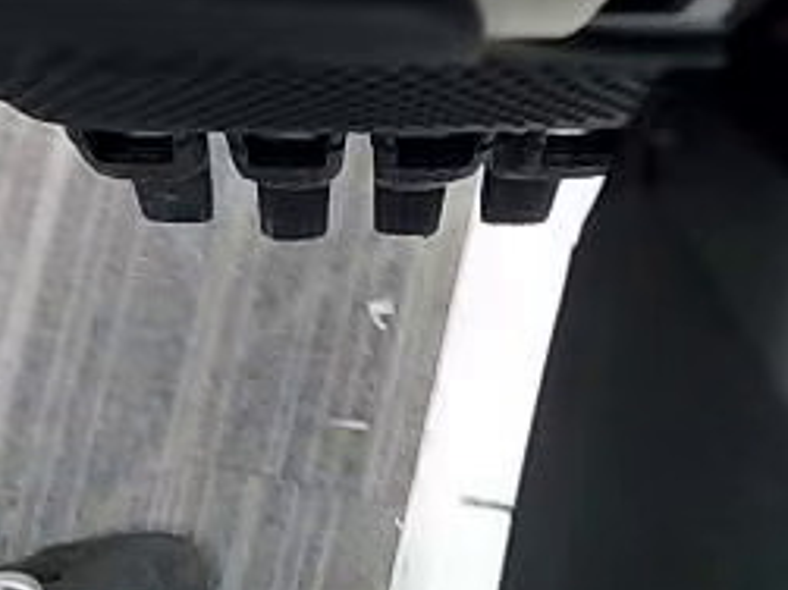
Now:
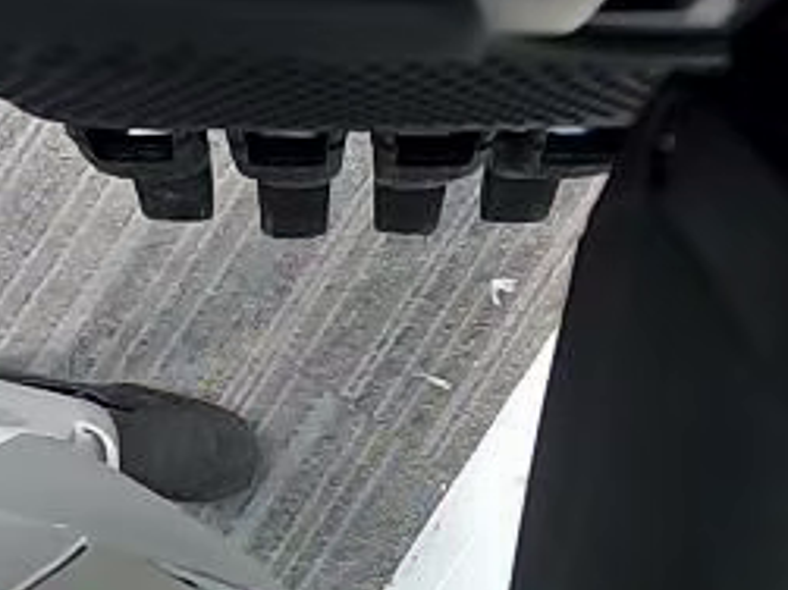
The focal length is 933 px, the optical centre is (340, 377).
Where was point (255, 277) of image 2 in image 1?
[137, 393]
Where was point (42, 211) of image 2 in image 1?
out of view
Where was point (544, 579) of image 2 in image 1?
on the gripper
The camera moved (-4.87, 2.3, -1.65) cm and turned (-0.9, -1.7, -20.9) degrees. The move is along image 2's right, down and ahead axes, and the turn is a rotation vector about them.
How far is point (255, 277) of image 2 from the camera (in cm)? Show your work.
Same point in image 1: (137, 393)
Lens distortion: small
Corrected for the turn = (137, 393) rotated by (0.9, 1.7, 20.9) degrees = (175, 311)
Shift in x = 175 - 255 = -80 px
Pixels from centre = 175 - 340 = -165 px
Depth = (focal length * move right - pixels from centre * move ahead) / shift = (933 * (-4.87) - (-165) * (-1.65)) / (-80) = (-4543.71 - 272.25) / (-80) = -4815.96 / (-80) = 60.2 cm
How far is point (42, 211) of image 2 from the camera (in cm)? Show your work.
Same point in image 1: out of view, so can't triangulate
Depth: about 58.2 cm
